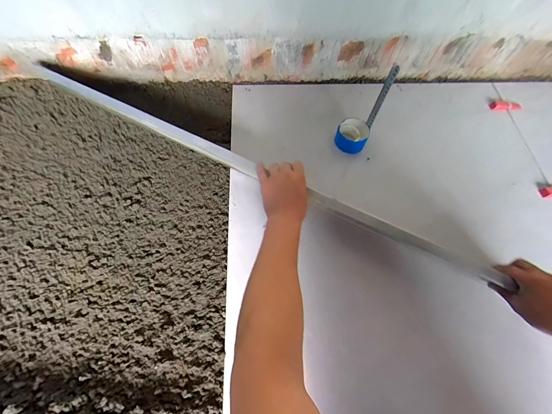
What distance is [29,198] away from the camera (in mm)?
580

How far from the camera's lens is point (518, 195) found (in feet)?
2.070

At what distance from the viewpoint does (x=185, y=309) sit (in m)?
0.494

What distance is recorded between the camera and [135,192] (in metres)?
0.591

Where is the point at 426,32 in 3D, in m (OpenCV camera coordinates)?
(0.340, -0.396, 0.603)

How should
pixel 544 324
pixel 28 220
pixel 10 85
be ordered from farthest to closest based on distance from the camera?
pixel 10 85
pixel 28 220
pixel 544 324

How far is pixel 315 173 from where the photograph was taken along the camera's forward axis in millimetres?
685

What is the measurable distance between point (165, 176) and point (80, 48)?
369 millimetres

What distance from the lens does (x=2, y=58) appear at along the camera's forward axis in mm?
646

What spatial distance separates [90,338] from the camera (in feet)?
1.536

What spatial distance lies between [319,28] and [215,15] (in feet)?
0.759

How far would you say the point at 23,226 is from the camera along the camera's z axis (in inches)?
21.70

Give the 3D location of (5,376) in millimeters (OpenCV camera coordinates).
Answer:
(-447, 281, 441)

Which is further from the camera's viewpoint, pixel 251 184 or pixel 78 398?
pixel 251 184

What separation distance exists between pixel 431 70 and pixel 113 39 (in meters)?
0.798

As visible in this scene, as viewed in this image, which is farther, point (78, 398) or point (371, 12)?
point (371, 12)

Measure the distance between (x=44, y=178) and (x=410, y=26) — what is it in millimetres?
894

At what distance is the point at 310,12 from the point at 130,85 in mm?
494

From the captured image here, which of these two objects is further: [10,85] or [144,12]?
[10,85]

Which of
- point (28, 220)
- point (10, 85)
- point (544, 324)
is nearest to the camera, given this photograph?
point (544, 324)

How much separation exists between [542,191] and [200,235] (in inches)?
31.66

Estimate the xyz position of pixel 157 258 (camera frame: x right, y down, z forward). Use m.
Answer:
(-0.236, 0.104, 0.533)

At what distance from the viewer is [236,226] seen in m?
0.562
